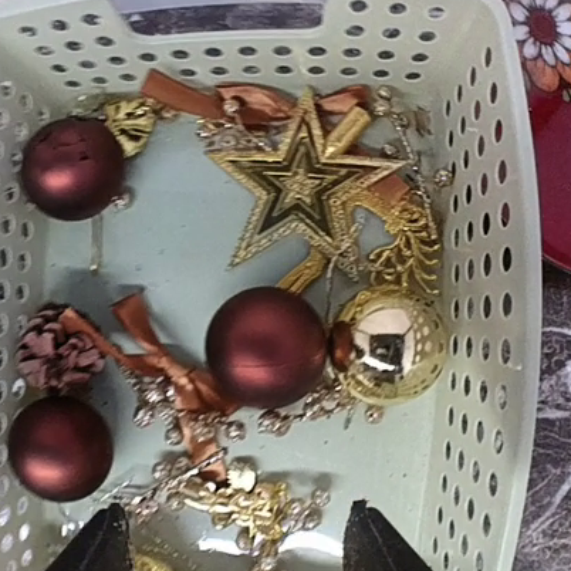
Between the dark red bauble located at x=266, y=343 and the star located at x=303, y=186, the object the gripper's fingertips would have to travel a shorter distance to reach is the dark red bauble.
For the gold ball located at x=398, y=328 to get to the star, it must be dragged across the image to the left.
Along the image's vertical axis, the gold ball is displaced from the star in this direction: down.
